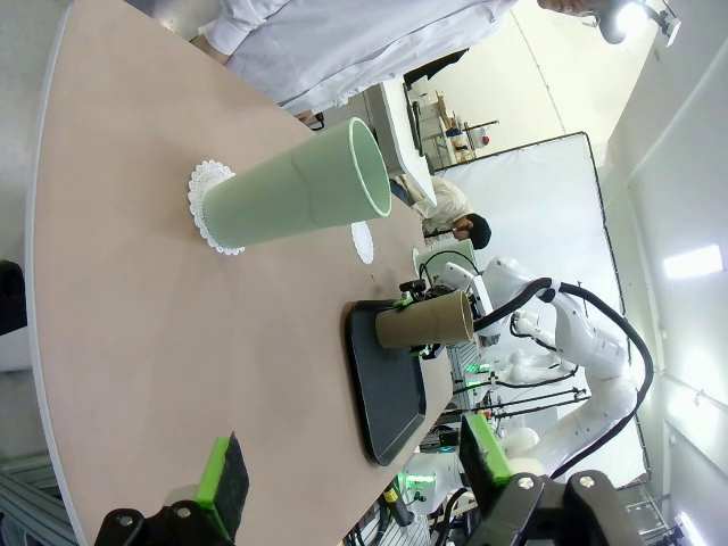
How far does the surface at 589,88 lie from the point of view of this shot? 4.199 m.
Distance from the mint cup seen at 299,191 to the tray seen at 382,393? 0.446 m.
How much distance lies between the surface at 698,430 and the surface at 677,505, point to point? 1.057 m.
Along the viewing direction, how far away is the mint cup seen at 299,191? 0.318 m.
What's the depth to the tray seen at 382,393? 0.672 m.
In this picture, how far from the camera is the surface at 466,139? 4.503 m.
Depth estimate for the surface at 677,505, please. 2.653 m.
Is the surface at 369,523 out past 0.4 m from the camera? Yes.
